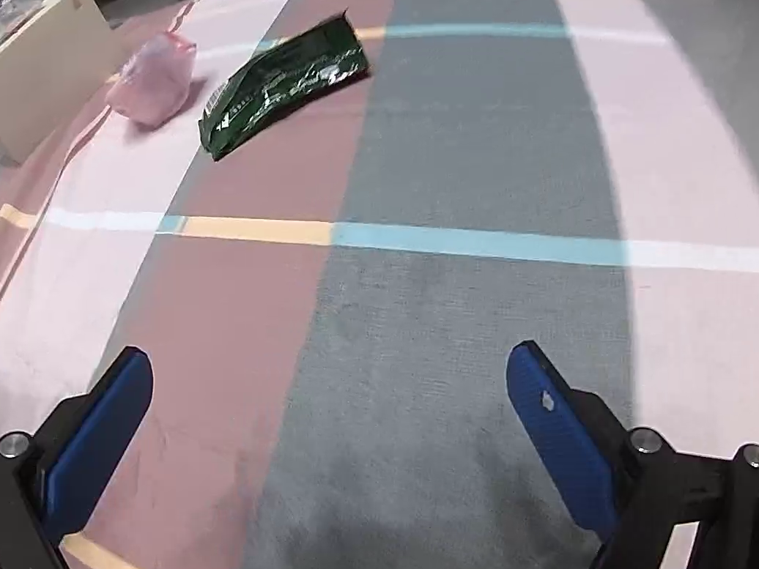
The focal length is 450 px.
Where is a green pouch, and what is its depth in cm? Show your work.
Location: (313, 63)
Edge pixels: (199, 129), (356, 38)
Span in pixels = sqrt((356 - 199)**2 + (129 - 38)**2) = 181 px
True span ~ 13.5 cm
Depth = focal length * true span / span in pixels = 450 * 13.5 / 181 = 33.6 cm
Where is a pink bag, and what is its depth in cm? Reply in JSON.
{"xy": [150, 89], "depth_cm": 33.5}
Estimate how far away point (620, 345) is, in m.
0.167
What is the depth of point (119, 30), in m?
0.562
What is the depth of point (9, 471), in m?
0.055
